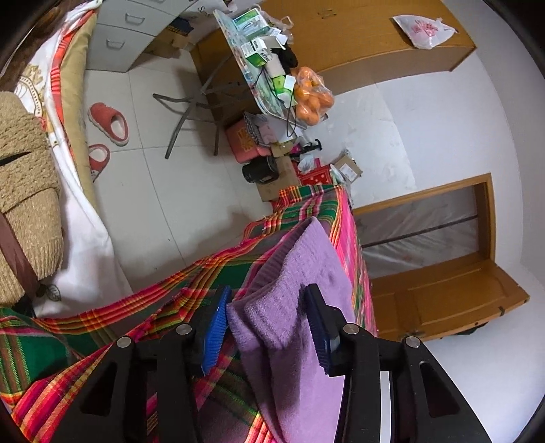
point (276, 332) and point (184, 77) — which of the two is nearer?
point (276, 332)

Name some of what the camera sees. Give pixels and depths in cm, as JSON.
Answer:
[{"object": "tiled floor", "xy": [190, 211], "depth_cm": 97.3}]

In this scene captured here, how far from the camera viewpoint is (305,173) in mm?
1532

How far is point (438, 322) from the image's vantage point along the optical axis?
99.1cm

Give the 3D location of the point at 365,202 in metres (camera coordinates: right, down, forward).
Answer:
(0.777, -0.262, 1.603)

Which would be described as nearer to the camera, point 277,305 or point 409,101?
point 277,305

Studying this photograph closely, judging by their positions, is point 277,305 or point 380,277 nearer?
point 277,305

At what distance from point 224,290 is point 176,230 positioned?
86.5cm

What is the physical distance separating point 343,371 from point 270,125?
1.522 meters

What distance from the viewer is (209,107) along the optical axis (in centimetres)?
108.1

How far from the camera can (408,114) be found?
1.209m

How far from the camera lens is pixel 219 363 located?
8.8 cm

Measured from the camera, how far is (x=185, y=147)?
3.284 feet

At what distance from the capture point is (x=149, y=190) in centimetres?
77.4

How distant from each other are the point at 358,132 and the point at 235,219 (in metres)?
1.181

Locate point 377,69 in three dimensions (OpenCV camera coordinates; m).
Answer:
(0.707, -1.093, 0.933)

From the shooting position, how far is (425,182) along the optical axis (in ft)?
4.368

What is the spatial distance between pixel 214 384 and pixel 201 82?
1701 mm
